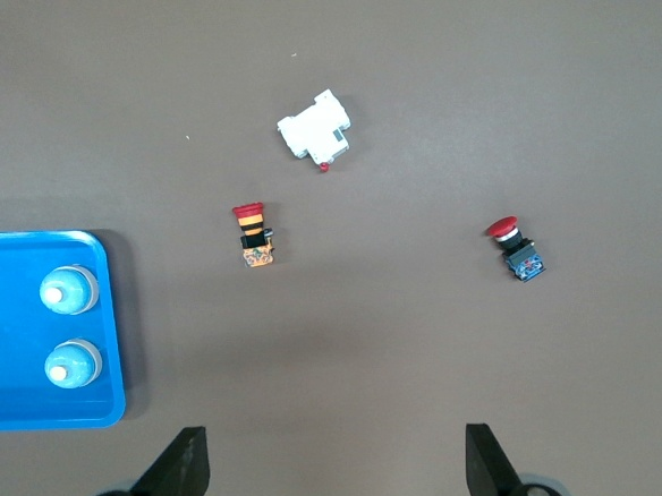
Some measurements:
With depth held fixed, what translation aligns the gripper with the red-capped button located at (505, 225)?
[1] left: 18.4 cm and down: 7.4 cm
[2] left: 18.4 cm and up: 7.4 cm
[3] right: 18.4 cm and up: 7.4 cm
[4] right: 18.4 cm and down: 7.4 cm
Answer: [3]
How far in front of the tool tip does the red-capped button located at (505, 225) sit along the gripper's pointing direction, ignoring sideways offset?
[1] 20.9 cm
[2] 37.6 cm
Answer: [2]
